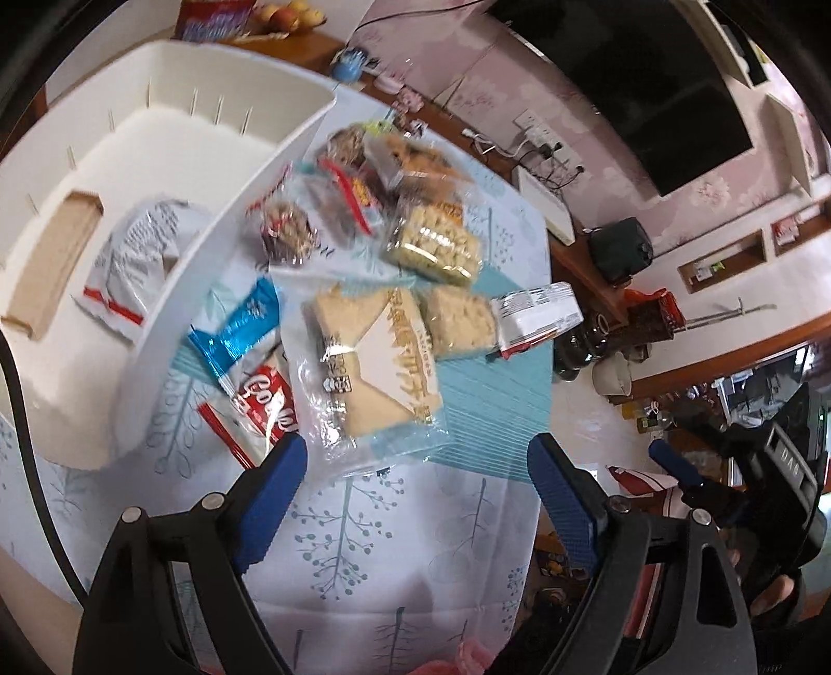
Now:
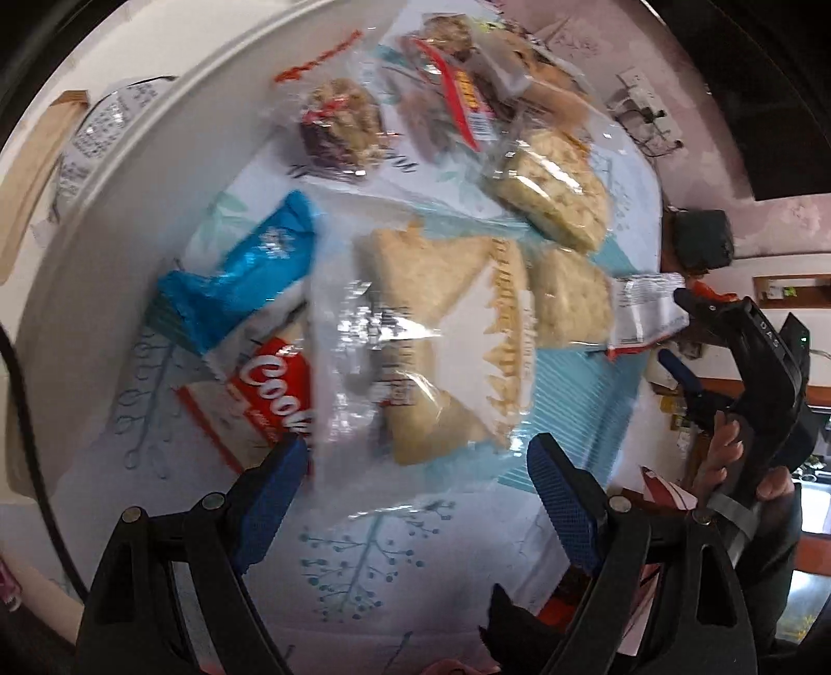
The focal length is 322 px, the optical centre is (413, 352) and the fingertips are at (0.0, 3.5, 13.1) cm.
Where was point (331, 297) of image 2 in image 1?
[293, 337]
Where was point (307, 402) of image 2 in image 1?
[286, 403]
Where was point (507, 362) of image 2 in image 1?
[410, 364]
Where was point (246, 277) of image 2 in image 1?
[239, 331]
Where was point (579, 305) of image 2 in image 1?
[463, 321]
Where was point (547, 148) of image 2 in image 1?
[422, 220]
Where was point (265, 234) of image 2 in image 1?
[247, 305]
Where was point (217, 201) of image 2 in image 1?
[213, 288]
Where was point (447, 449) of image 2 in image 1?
[383, 426]
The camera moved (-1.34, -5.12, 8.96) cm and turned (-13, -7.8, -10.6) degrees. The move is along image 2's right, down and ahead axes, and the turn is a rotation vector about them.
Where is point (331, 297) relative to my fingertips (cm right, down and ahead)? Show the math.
Match in image 1: (293, 337)
Lens distortion: small
With the camera's turn undone = (293, 337) rotated by (13, 7.8, 10.6) degrees = (348, 246)
Parallax in y = 246 - 297 = -51 px
Pixels from centre = 246 - 352 = -106 px
Depth = (focal length * move down - pixels from centre * move ahead) / parallax = (322 * (-5.12) - (-106) * 8.96) / (-51) = (-1648.64 - (-949.76)) / (-51) = -698.88 / (-51) = 13.7 cm
Right of the camera = (x - centre x) * depth / focal length = (331 - 413) * 13.7 / 322 = -3.5 cm
Down from the camera = (y - centre y) * depth / focal length = (297 - 352) * 13.7 / 322 = -2.3 cm
Offset = (right, down, depth) - fingertips = (-3.5, -2.3, 13.7) - (0.0, 3.5, 13.1) = (-3.5, -5.8, 0.6) cm
Would closing now pinch that exact spot? no
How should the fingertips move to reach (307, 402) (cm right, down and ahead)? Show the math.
Match in image 1: (286, 403)
Lens distortion: small
With the camera's turn undone = (286, 403) rotated by (13, 7.8, 10.6) degrees = (334, 310)
Parallax in y = 310 - 402 = -92 px
Pixels from centre = 310 - 352 = -42 px
Depth = (focal length * move down - pixels from centre * move ahead) / parallax = (322 * (-5.12) - (-42) * 8.96) / (-92) = (-1648.64 - (-376.32)) / (-92) = -1272.32 / (-92) = 13.8 cm
Right of the camera: about -4.8 cm
Down from the camera: about 2.2 cm
Offset = (right, down, depth) - fingertips = (-4.8, 2.2, 13.8) - (0.0, 3.5, 13.1) = (-4.8, -1.3, 0.7) cm
Would closing now pinch that exact spot? maybe
